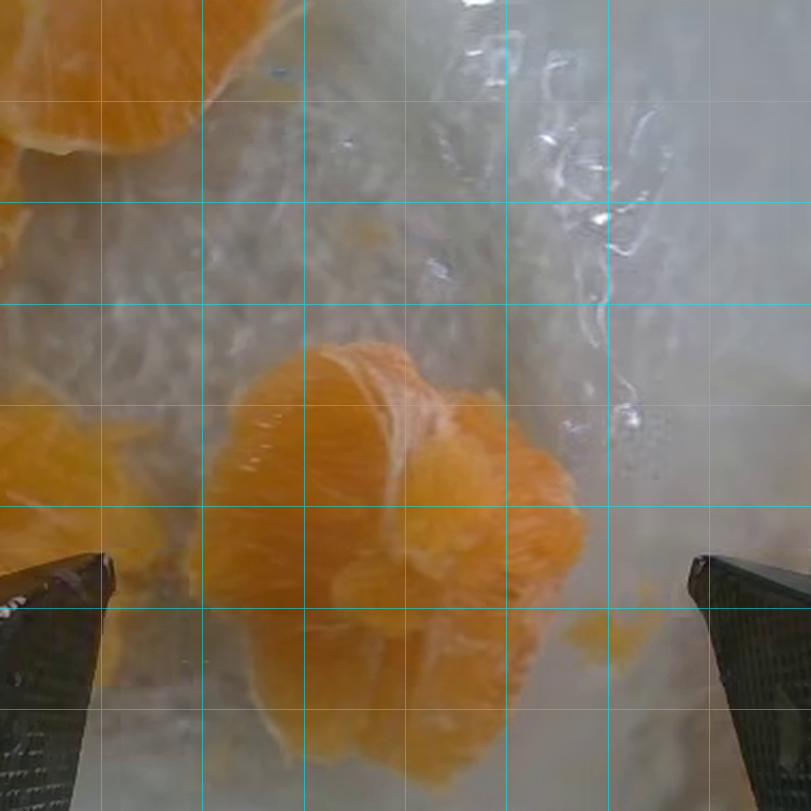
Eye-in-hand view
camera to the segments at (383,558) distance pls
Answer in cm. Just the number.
9.7
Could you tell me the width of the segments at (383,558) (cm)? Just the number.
4.4
